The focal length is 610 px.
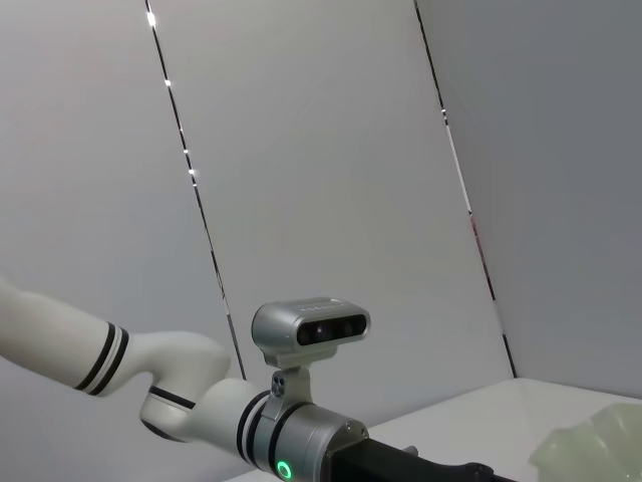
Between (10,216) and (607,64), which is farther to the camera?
(10,216)

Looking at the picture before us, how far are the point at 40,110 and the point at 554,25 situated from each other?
2.174ft

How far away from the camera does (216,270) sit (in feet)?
2.837

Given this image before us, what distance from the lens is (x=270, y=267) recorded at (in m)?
0.882

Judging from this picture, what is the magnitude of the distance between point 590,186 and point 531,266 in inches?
6.76

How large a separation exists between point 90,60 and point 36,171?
170 millimetres

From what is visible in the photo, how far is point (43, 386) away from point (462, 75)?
717 millimetres

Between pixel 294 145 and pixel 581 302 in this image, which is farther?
pixel 294 145

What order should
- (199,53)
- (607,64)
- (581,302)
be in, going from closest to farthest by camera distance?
(607,64)
(581,302)
(199,53)

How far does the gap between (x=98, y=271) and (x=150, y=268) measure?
0.219 feet

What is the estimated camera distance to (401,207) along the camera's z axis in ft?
3.079

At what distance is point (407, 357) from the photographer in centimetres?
92.0

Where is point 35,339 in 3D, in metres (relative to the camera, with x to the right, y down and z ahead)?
(-0.213, 0.071, 0.447)

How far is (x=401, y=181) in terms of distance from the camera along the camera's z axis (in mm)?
942

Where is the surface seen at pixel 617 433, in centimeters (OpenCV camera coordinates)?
(25.5, 16.8, 53.9)

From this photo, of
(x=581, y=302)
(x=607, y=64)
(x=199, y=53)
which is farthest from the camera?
(x=199, y=53)

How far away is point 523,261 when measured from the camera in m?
0.869

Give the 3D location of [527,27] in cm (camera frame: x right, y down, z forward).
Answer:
(24.6, -26.4, 75.6)

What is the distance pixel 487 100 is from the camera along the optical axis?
33.94 inches

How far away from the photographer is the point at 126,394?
817mm

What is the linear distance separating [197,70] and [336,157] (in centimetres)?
23.7

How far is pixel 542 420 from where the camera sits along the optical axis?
28.88 inches
